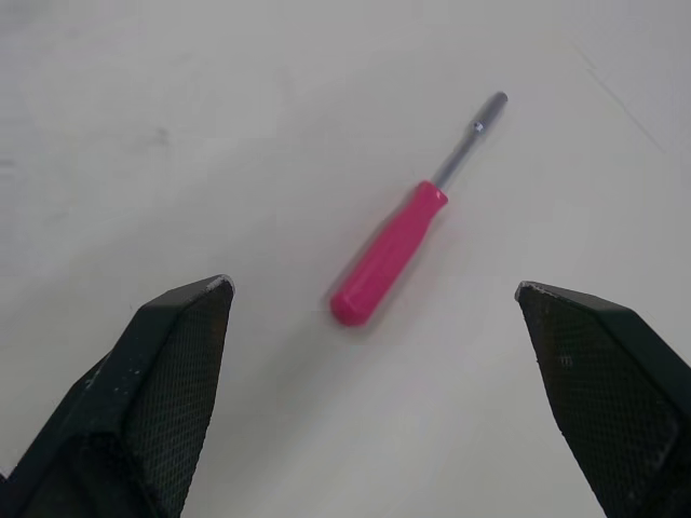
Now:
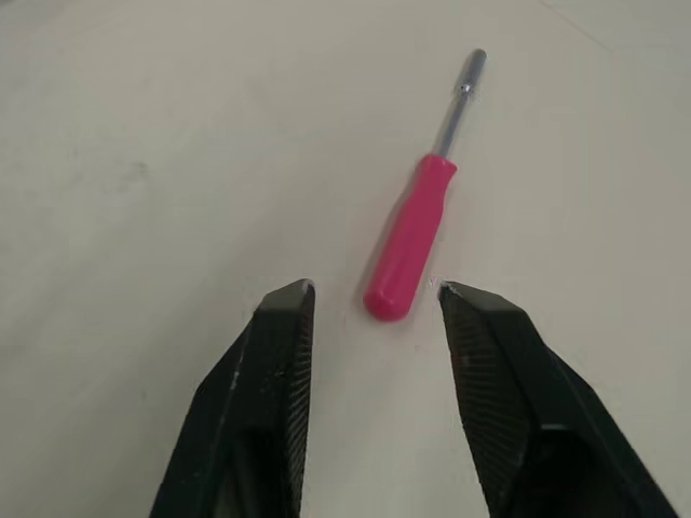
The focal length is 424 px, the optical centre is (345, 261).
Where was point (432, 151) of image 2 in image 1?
[431, 179]
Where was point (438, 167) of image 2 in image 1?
[431, 196]
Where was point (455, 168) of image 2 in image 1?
[446, 200]
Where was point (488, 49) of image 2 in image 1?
[510, 93]
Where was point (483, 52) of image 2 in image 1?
[504, 95]
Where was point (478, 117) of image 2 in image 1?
[485, 156]
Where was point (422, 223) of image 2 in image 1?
[403, 244]
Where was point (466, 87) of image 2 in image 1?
[479, 126]
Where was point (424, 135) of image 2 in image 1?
[428, 162]
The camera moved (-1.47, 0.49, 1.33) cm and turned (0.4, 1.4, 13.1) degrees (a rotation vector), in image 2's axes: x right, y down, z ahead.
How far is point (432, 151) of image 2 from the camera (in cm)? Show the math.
In image 1: (431, 179)
Lens distortion: small
With the camera's turn undone = (431, 179) rotated by (-0.4, -1.4, -13.1) degrees = (400, 166)
Disparity in x = 400 − 432 = -32 px
Pixels from centre = 400 − 345 = 55 px
Depth = (focal length × move right − pixels from centre × move ahead) / disparity = (424 × (-1.47) − 55 × 1.33) / (-32) = (-623.28 − 73.15) / (-32) = -696.43 / (-32) = 21.8 cm
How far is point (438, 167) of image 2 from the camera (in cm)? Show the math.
In image 1: (431, 196)
Lens distortion: small
With the camera's turn undone = (431, 196) rotated by (-0.4, -1.4, -13.1) degrees = (404, 183)
Disparity in x = 404 − 438 = -34 px
Pixels from centre = 404 − 345 = 59 px
Depth = (focal length × move right − pixels from centre × move ahead) / disparity = (424 × (-1.47) − 59 × 1.33) / (-34) = (-623.28 − 78.47) / (-34) = -701.75 / (-34) = 20.6 cm
